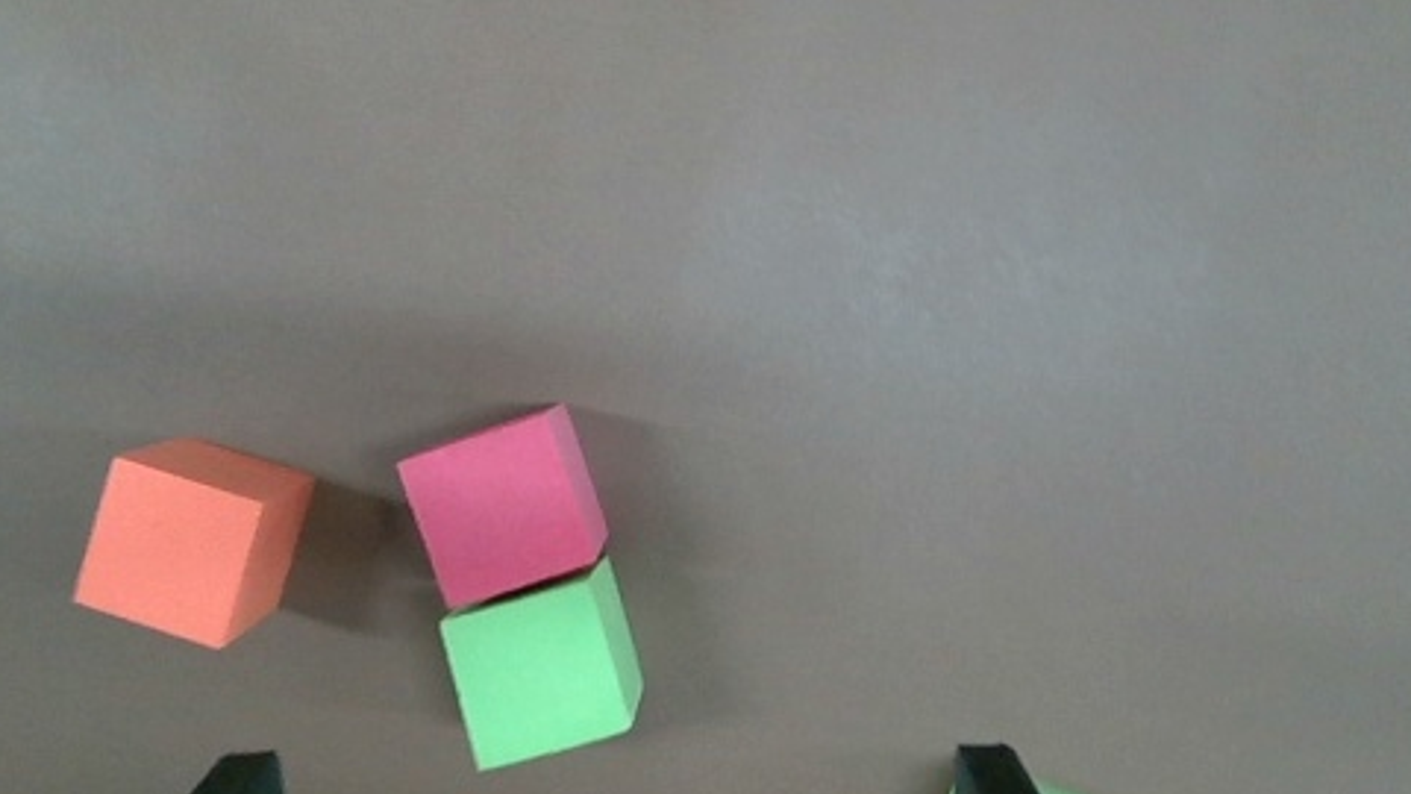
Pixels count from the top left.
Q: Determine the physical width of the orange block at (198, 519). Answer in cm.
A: Somewhere near 7.6 cm.
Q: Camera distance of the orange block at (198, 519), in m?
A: I'd say 0.424 m.
